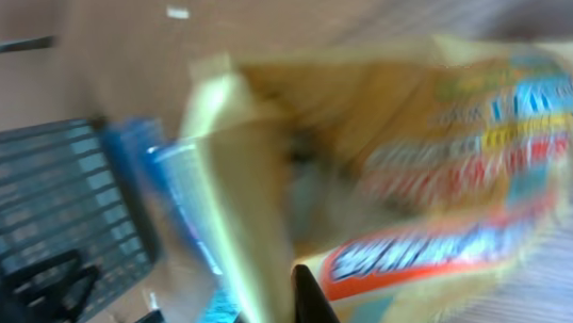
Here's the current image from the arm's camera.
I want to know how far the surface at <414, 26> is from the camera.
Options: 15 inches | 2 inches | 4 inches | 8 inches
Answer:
8 inches
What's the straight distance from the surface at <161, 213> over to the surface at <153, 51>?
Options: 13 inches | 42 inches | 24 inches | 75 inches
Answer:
13 inches
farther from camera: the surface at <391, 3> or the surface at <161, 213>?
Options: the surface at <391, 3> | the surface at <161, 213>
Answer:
the surface at <161, 213>
